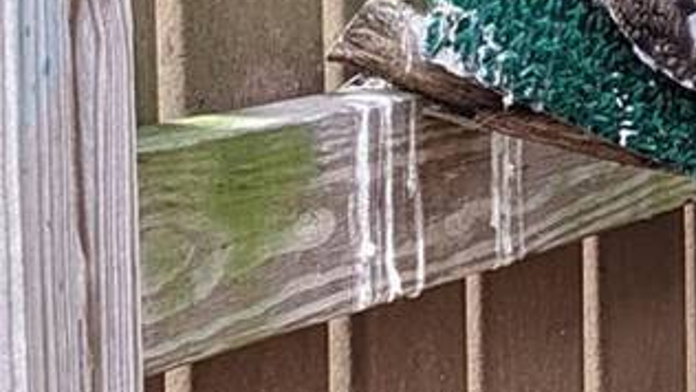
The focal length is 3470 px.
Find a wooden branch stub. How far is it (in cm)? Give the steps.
Location: (450, 89)
Opposite edges: (346, 25), (657, 166)
Span in the image = √((657 − 346)² + (166 − 25)²) = 341 px
Actual span ≈ 15.6 cm
Depth = focal length × actual span ÷ span in the image = 3470 × 15.6 ÷ 341 = 158.7 cm
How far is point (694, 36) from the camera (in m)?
1.503
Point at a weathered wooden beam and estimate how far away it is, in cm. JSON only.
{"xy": [364, 197], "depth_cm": 163.4}
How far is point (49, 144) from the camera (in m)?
1.344
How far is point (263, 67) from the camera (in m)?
1.618
